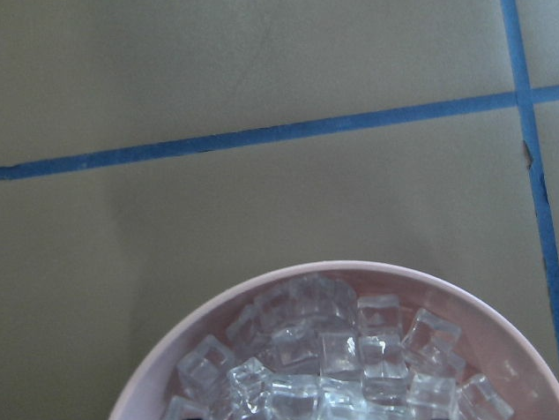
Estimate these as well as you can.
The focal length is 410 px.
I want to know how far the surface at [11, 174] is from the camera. Estimated at 26.1 centimetres.
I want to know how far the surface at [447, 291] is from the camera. Estimated at 16.6 centimetres.
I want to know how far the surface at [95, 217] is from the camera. Estimated at 26.1 centimetres.
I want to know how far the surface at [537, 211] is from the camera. Estimated at 26.9 centimetres.
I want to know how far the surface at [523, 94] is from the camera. Estimated at 27.0 centimetres.
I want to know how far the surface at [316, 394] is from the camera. Estimated at 19.9 centimetres.
